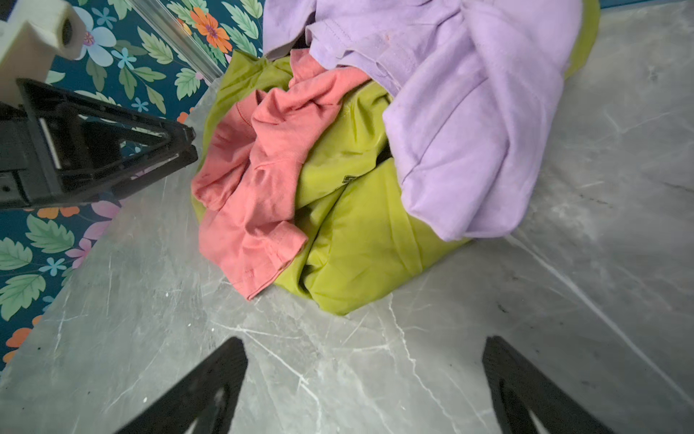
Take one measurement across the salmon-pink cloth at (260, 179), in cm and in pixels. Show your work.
Actual size ≈ 23.3 cm
Opposite edges: (224, 273), (309, 54)
Apparent size = sqrt((309 - 224)^2 + (273 - 54)^2) = 235 px
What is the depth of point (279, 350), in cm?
21.6
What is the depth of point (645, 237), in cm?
15.1
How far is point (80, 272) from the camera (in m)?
0.429
